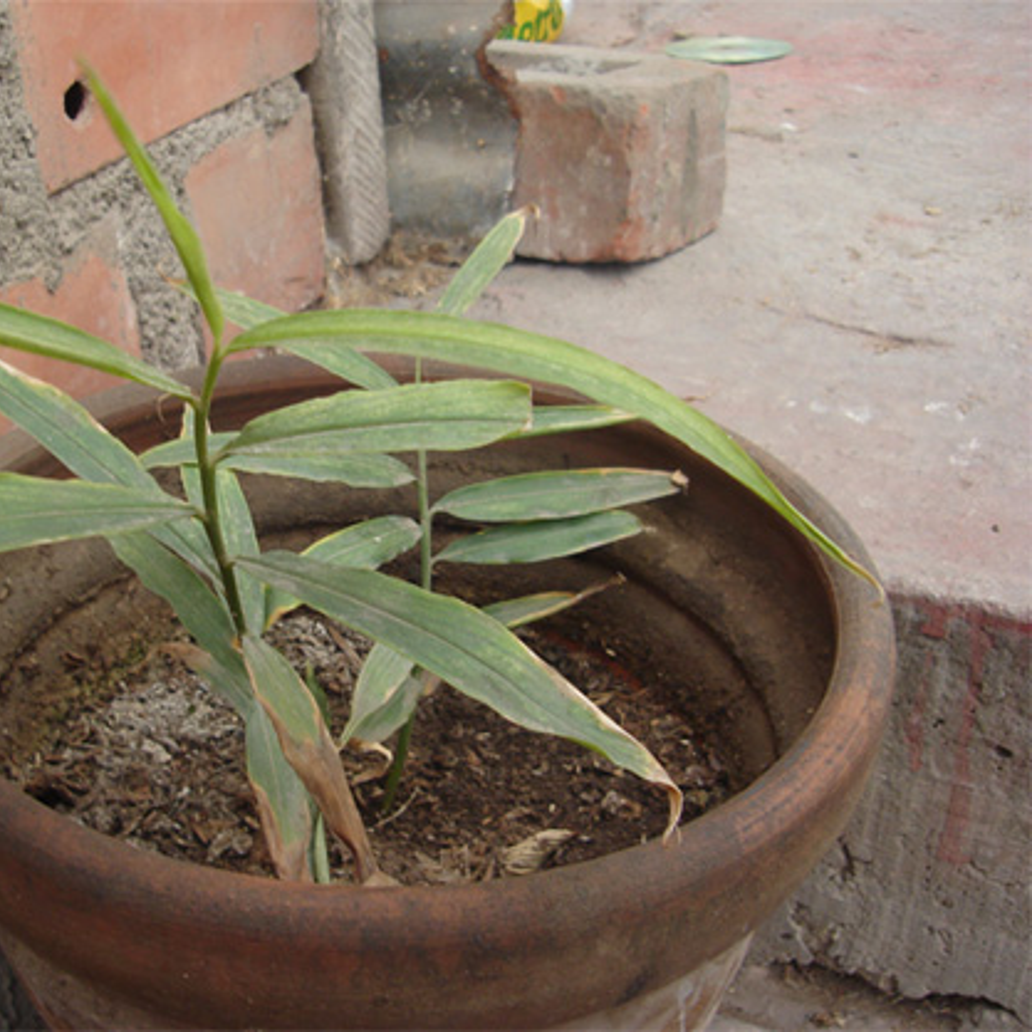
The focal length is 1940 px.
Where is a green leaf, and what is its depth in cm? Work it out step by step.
Pixel: (540, 369)
Opposite edges: (263, 325), (877, 582)
Size in pixels = sqrt((877 - 263)^2 + (582 - 325)^2) = 666 px
True size: about 17.6 cm
Distance = focal length * true size / size in pixels = 1940 * 17.6 / 666 = 51.3 cm
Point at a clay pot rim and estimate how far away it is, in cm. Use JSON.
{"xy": [684, 857], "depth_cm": 53.7}
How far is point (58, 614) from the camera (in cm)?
73.0
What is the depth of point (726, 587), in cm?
70.8
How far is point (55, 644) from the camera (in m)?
0.728
